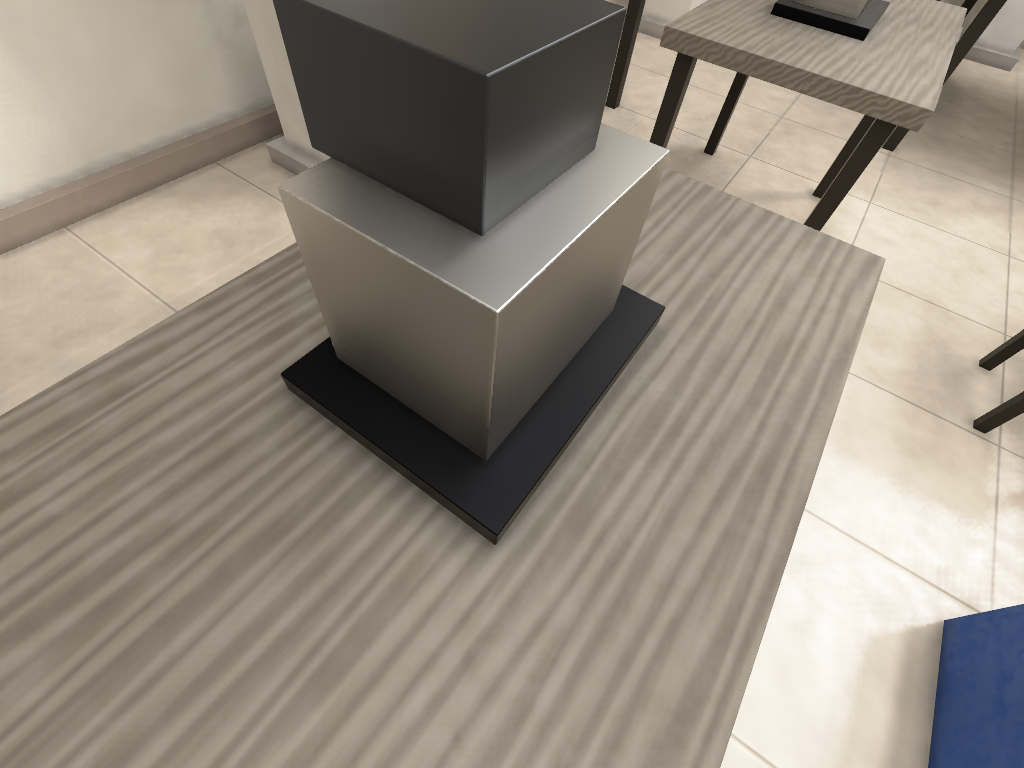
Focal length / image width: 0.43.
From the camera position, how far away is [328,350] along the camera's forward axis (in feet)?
1.648

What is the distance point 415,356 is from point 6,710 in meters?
0.382

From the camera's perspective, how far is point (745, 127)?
8.519 ft

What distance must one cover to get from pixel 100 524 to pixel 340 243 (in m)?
0.335

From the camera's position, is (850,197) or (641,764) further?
(850,197)

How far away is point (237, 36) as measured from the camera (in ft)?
6.252

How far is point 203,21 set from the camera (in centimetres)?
178.7

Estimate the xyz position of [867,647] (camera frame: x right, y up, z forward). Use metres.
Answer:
(0.824, -0.611, 1.079)

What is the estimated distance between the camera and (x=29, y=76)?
1489 millimetres

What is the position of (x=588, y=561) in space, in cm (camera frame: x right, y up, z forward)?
(7.0, -16.2, 42.4)

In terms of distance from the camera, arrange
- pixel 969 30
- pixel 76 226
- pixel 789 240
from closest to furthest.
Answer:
pixel 789 240 → pixel 76 226 → pixel 969 30

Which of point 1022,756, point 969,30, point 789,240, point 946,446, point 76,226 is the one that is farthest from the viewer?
point 969,30

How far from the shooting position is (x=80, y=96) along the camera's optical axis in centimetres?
161.1

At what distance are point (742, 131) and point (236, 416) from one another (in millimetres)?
2966

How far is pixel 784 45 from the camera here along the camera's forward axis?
4.189ft

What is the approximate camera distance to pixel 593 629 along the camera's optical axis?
392 millimetres

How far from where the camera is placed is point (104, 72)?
163.0cm

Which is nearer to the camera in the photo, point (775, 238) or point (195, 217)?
point (775, 238)

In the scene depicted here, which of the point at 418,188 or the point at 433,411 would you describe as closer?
the point at 418,188

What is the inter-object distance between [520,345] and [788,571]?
1.181m

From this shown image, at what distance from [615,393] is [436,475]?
230mm

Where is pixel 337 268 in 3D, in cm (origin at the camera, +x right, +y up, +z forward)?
(-13.6, 9.0, 36.3)

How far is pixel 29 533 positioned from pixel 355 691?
12.47 inches
